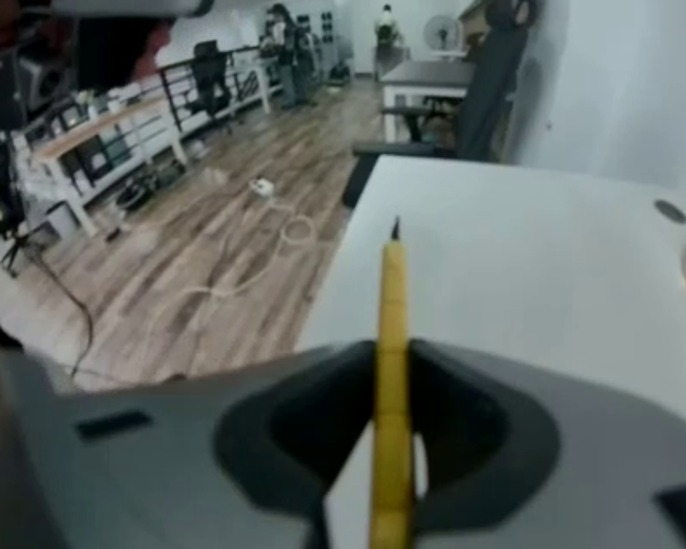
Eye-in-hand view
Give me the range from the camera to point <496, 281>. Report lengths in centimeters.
23 cm.
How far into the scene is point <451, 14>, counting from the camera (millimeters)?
3310 mm.
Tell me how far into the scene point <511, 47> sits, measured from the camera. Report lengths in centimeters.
42 cm.
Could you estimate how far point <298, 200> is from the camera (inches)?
73 in.
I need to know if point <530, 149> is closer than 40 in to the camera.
Yes.
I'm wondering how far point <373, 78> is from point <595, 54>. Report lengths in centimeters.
606 cm.
